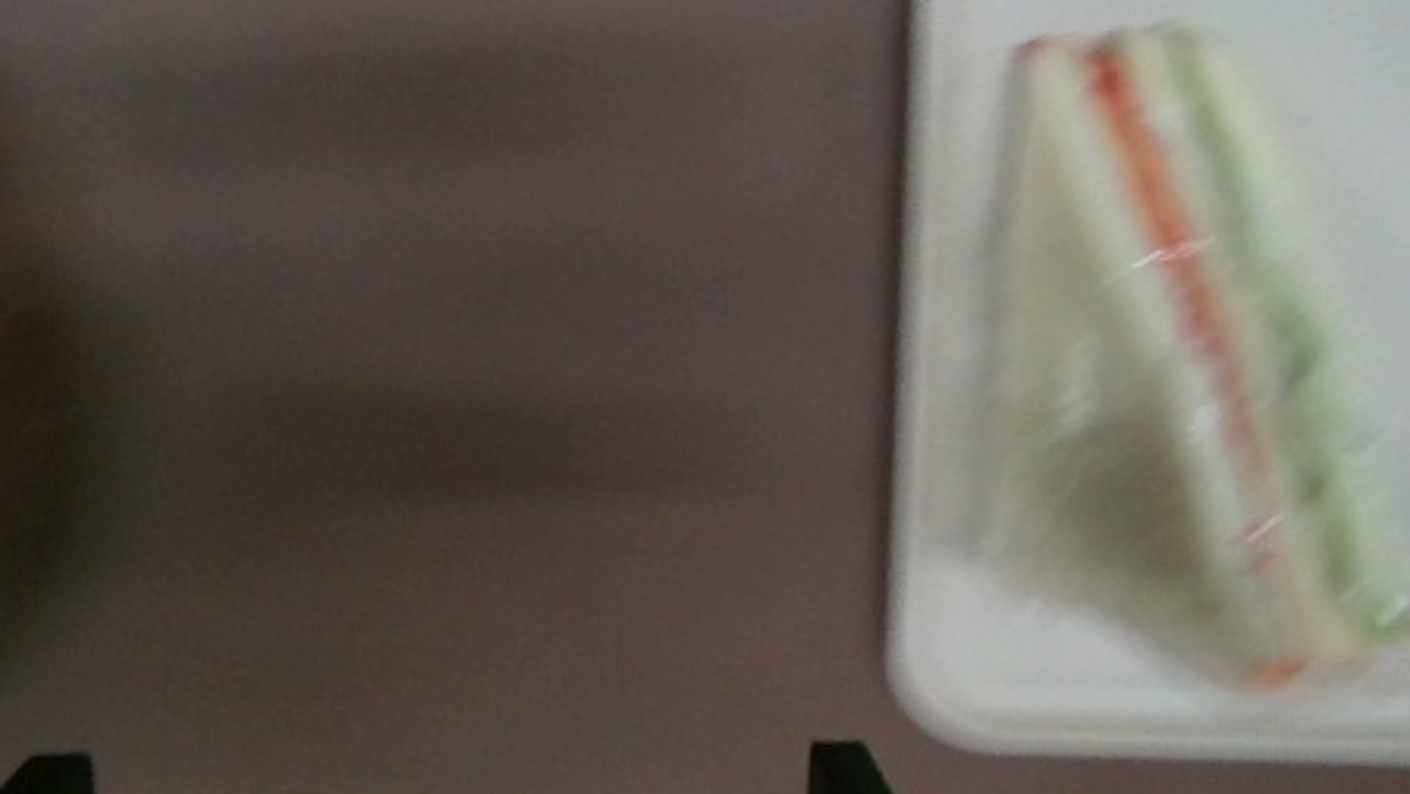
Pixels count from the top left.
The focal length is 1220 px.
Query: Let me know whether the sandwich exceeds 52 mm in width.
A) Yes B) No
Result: A
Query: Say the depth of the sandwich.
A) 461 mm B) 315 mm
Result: B
